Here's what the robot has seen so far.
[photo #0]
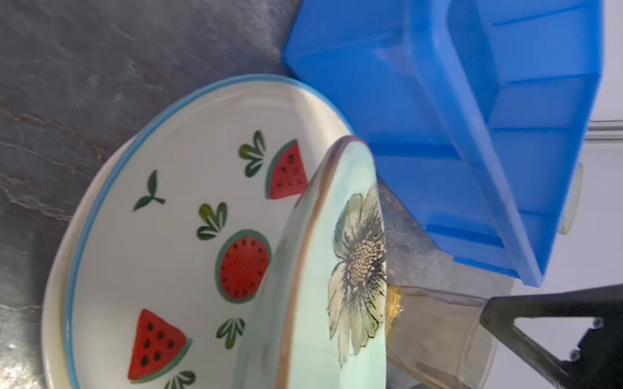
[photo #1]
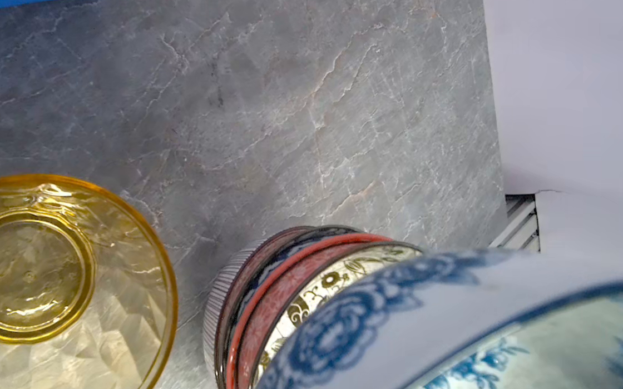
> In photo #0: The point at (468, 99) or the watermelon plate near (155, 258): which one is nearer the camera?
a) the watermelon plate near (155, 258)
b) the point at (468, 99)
a
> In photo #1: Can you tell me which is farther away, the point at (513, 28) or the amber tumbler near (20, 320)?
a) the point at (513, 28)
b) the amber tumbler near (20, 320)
a
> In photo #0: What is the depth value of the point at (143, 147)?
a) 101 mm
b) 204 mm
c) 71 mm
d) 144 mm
d
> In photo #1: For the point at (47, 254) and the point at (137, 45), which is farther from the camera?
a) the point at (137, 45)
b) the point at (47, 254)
a
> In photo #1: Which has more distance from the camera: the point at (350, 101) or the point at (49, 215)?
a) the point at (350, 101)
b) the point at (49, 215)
a
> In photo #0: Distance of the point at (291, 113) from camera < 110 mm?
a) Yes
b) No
b
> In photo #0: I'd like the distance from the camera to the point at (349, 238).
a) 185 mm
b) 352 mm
a
